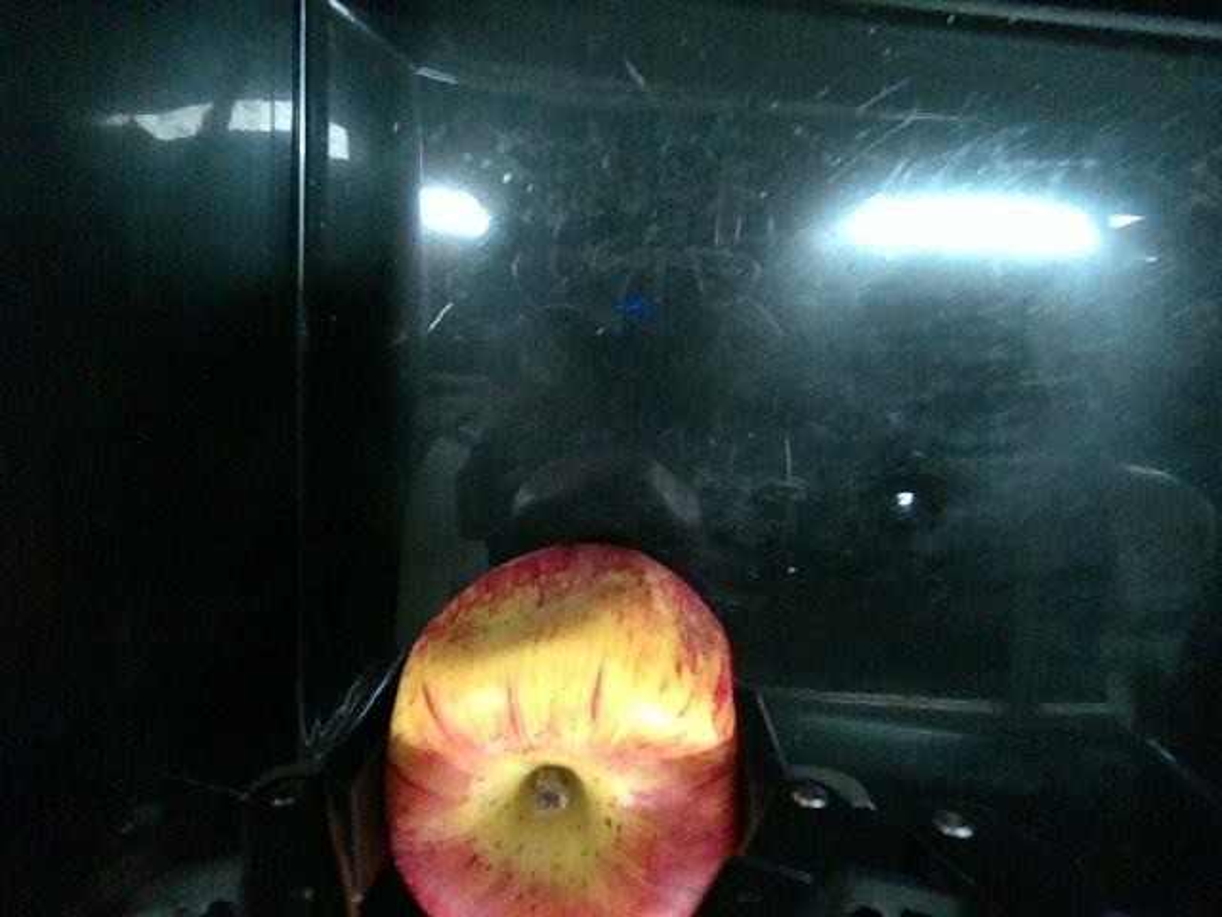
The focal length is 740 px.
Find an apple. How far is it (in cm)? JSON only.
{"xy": [564, 736], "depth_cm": 12.1}
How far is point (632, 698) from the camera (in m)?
0.122
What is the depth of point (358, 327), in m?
0.174
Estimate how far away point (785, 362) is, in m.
0.170
